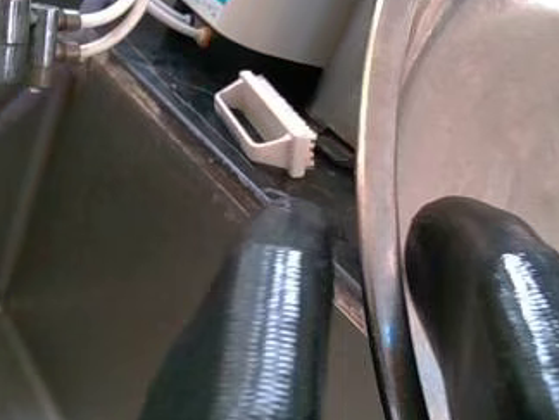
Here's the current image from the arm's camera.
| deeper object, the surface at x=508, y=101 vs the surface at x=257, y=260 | the surface at x=508, y=101 |
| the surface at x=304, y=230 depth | 8.3 cm |
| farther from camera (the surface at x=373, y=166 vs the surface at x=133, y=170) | the surface at x=133, y=170 |
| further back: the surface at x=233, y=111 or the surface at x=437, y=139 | the surface at x=233, y=111 |
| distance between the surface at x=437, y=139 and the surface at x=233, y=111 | 26.2 cm |
